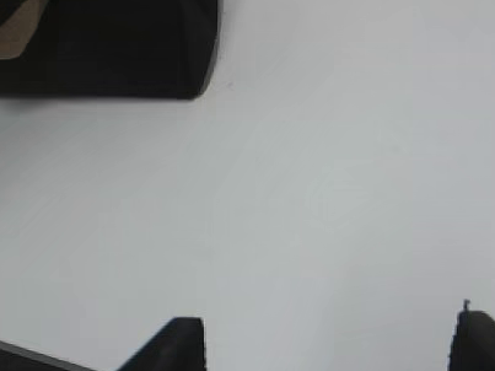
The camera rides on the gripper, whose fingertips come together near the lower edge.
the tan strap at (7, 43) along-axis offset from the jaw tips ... 30.8 cm
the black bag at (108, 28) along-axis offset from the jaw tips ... 32.7 cm
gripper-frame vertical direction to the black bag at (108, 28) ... Up
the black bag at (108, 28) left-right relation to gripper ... Left
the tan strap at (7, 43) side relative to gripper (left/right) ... Left
